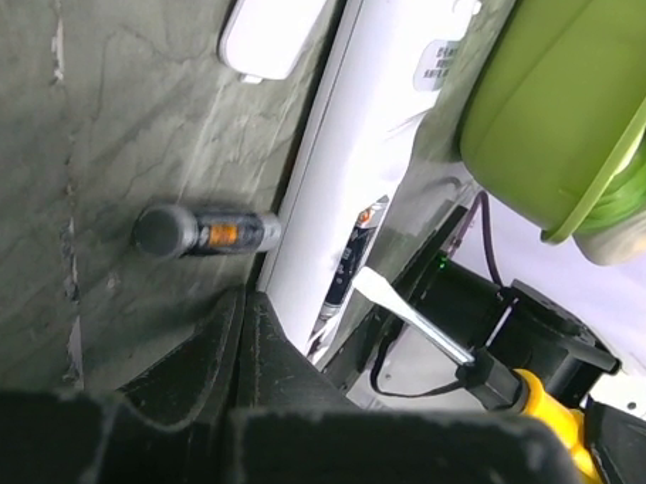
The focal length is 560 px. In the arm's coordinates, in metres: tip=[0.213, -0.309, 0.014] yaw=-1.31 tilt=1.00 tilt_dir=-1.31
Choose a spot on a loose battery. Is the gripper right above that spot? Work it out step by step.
Loose battery: at (205, 230)
Spot straight below the gripper: (234, 294)
Offset right in the picture ≈ -0.017 m
Offset up in the picture ≈ 0.051 m
Picture right, in the arm's axes = (cos(yaw), sin(yaw)) = (cos(-1.31), sin(-1.31)) = (0.258, -0.966)
Picture up, in the arm's axes = (-sin(yaw), cos(yaw)) = (0.966, 0.258)
Move = offset right * picture right + offset up * picture up = -0.017 * (0.258, -0.966) + 0.051 * (0.966, 0.258) = (0.045, 0.030) m
Goal = tip + move = (0.213, -0.309) + (0.045, 0.030) = (0.258, -0.279) m
Distance to move = sqrt(0.045^2 + 0.030^2) = 0.054 m
Lined up (within 0.02 m)? 0.054 >= 0.02, so no
